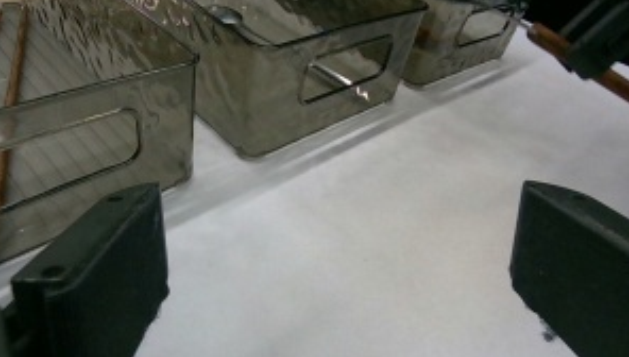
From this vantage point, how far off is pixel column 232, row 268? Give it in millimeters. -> 220 mm
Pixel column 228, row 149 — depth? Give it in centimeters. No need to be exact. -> 29 cm
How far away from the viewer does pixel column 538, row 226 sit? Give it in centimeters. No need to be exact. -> 9 cm
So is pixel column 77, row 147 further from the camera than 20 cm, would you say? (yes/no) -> yes
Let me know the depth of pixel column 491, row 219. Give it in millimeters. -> 282 mm
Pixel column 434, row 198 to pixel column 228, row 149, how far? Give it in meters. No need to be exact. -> 0.13 m
